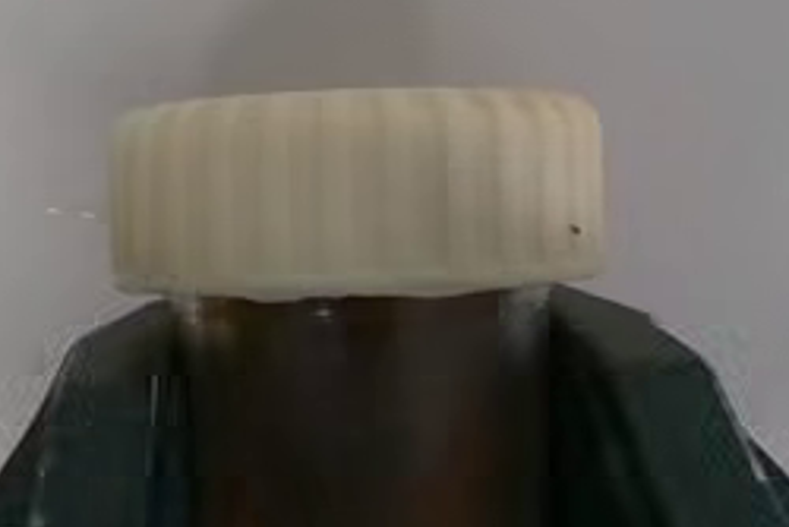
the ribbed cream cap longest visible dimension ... 3.3cm.
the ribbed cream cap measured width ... 1.3cm.
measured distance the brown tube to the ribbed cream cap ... 2.1cm.
